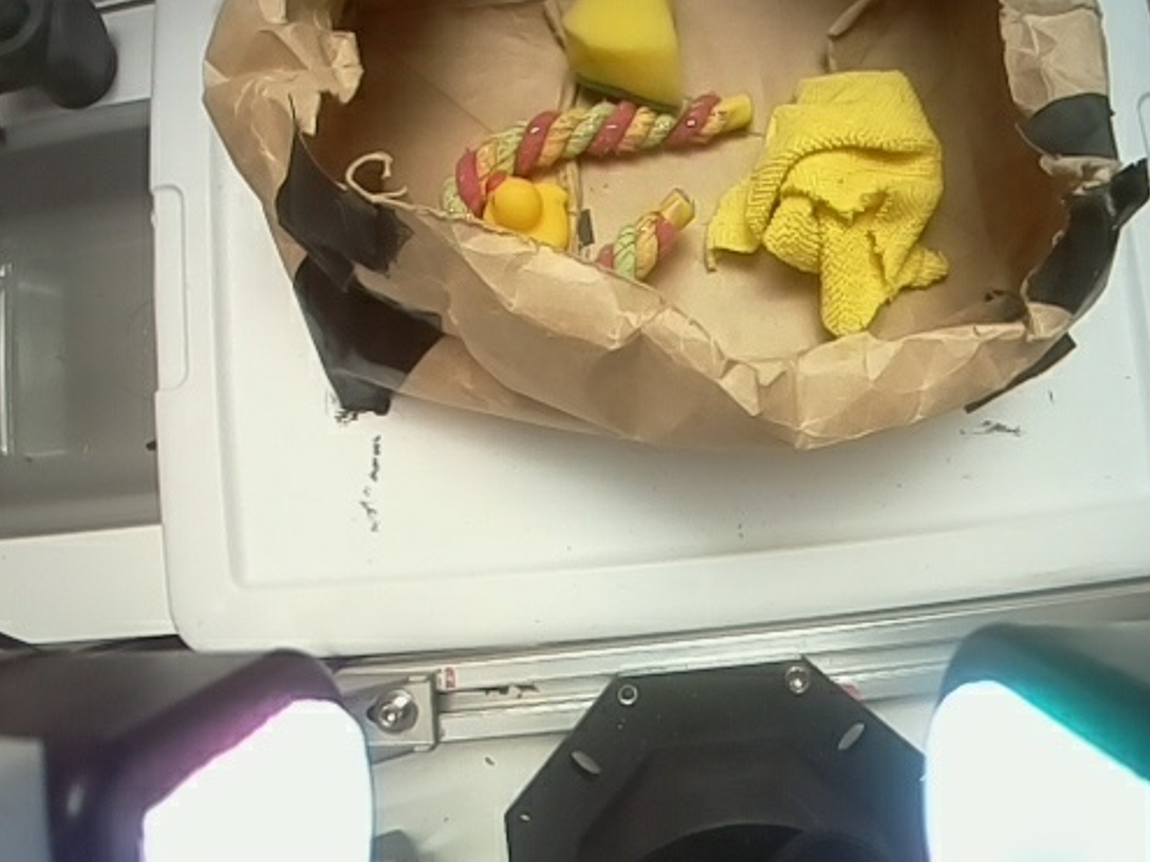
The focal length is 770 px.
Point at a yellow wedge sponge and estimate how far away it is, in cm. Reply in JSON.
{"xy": [628, 22], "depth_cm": 26.9}
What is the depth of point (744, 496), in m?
0.281
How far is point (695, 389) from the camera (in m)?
0.185
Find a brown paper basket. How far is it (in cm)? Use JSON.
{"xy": [619, 356], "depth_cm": 18.5}
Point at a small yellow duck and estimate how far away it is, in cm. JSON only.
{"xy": [526, 207], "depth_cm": 27.5}
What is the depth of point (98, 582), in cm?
29.8
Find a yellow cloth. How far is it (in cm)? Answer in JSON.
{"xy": [842, 191], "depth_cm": 25.6}
